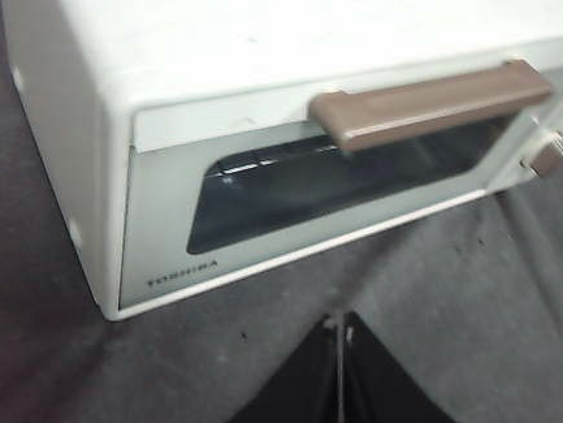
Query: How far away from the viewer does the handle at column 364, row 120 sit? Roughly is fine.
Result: approximately 25 centimetres
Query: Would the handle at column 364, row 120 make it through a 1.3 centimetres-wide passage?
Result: nope
